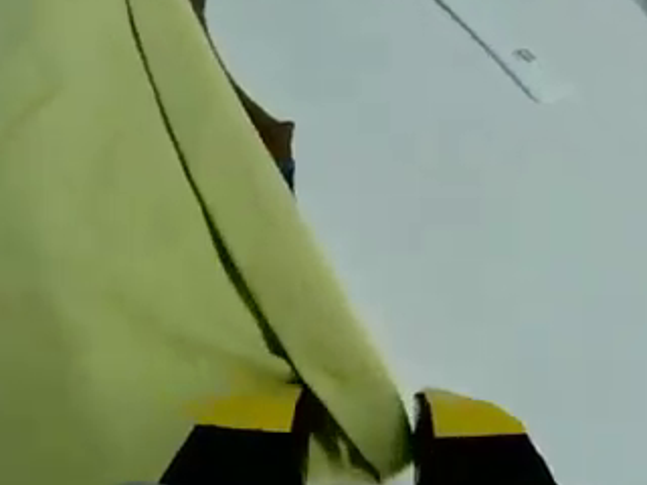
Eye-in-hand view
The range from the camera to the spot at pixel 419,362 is 14.1 centimetres.
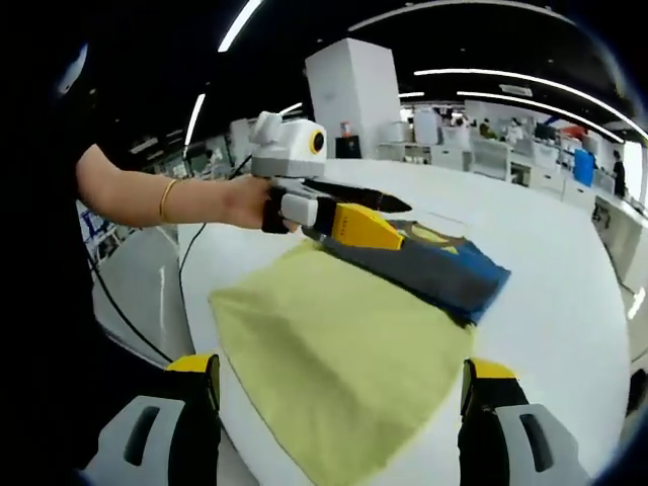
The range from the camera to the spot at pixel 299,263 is 38.4 centimetres.
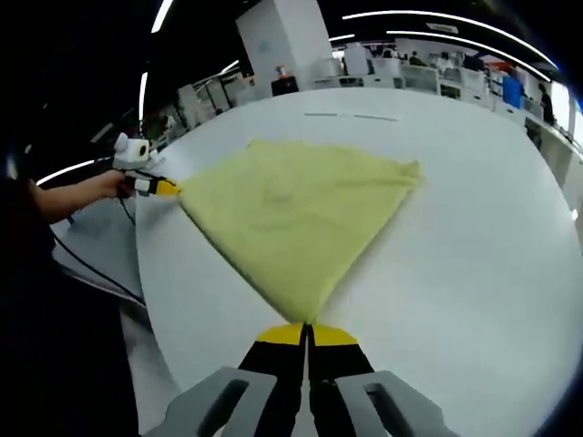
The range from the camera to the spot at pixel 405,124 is 32.6 centimetres.
